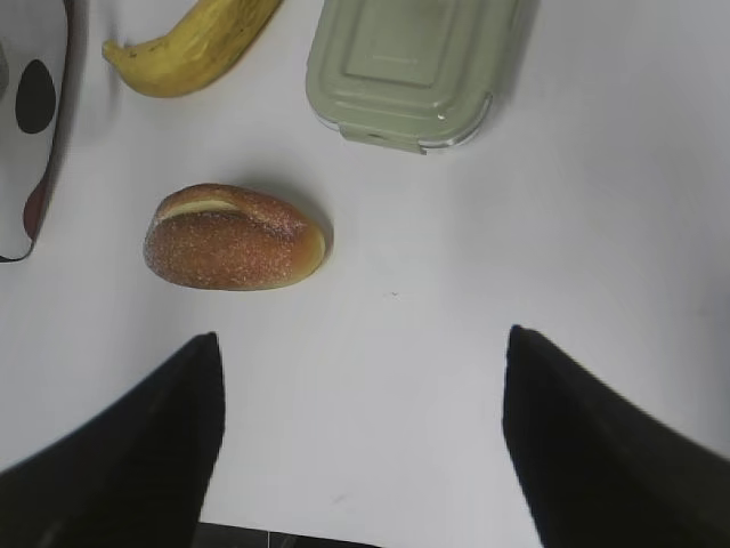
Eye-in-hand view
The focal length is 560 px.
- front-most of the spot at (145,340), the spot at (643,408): spot at (643,408)
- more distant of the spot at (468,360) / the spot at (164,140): spot at (164,140)
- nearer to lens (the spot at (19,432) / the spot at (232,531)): spot at (232,531)
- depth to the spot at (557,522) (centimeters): 9.4
